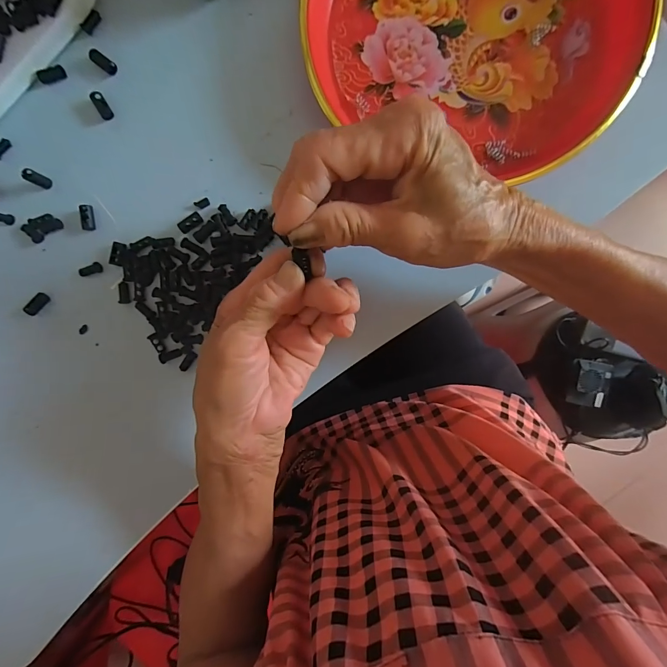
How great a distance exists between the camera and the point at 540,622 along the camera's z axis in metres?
0.161

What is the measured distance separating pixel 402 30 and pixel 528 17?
0.086 metres

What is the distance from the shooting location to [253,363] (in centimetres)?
19.3

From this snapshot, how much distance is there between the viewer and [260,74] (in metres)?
0.267

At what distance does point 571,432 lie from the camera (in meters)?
0.656

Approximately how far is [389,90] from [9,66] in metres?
0.277

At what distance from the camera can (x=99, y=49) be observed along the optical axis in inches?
10.49

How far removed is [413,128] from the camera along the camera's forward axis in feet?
0.488

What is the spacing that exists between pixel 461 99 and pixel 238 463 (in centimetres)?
28.9

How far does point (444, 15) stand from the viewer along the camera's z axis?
0.822 feet

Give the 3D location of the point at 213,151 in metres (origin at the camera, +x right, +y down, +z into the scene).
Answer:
(-0.091, -0.138, 0.271)

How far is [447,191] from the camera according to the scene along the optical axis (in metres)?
0.157

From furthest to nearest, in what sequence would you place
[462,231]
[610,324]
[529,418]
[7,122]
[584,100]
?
[529,418]
[7,122]
[584,100]
[610,324]
[462,231]

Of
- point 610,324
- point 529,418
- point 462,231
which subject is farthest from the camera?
point 529,418

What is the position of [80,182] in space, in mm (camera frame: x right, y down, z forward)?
(-195, -117, 276)

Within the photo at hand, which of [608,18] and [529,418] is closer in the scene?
[608,18]

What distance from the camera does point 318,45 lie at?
0.800 feet

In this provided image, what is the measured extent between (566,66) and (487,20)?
0.209 feet

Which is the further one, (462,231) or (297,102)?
(297,102)

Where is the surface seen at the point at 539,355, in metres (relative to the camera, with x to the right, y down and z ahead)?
(0.380, 0.041, 0.659)

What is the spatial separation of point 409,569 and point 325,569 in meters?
0.056

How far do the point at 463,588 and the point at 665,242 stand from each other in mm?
1650

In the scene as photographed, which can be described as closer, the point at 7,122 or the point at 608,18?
the point at 608,18
